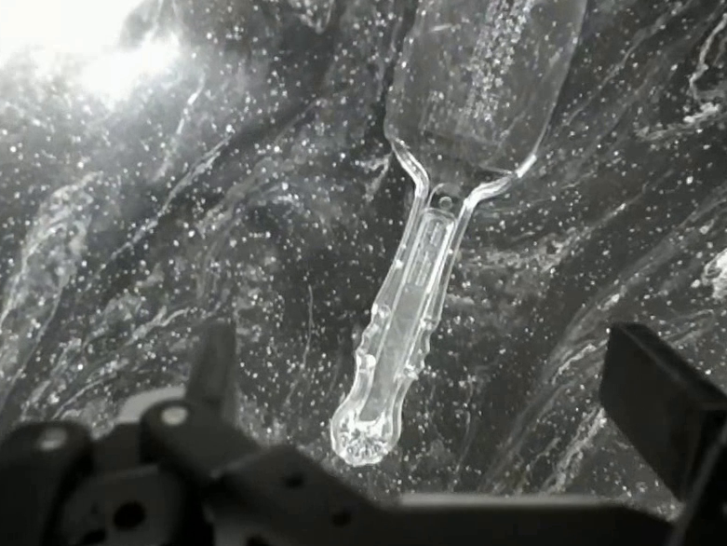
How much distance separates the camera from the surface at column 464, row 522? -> Approx. 9.2 centimetres
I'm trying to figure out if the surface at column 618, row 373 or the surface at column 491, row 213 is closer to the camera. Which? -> The surface at column 618, row 373
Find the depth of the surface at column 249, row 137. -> Approx. 23.6 centimetres
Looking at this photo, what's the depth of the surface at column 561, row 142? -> Approx. 25.0 centimetres
